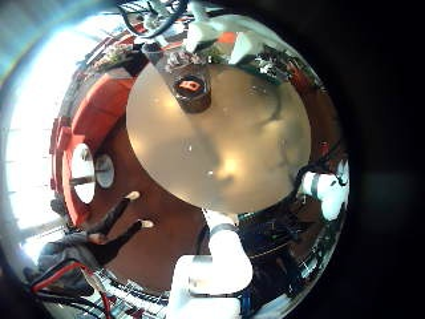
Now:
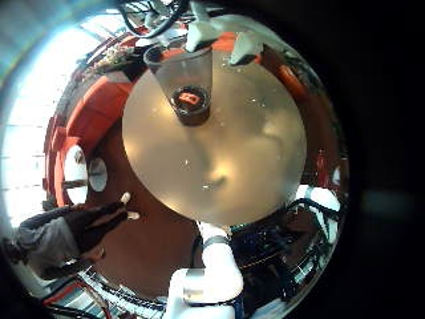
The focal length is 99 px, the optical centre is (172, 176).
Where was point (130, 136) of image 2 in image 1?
[134, 128]
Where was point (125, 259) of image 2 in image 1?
[133, 254]
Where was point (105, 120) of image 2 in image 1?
[110, 117]
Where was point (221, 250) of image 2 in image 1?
[228, 238]
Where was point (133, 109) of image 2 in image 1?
[136, 102]
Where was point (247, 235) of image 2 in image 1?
[255, 226]
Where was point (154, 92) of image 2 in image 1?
[156, 84]
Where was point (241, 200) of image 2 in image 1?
[247, 185]
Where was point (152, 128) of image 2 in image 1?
[155, 118]
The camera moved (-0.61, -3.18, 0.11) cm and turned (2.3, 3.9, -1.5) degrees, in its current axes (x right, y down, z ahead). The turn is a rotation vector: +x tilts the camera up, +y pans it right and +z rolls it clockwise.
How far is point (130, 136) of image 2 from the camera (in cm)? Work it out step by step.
In image 1: (134, 128)
Lens distortion: too large to triangulate
Depth by eye ≈ 39.1 cm
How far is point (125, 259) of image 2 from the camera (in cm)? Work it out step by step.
In image 1: (133, 254)
Lens distortion: too large to triangulate
Depth by eye ≈ 151.6 cm
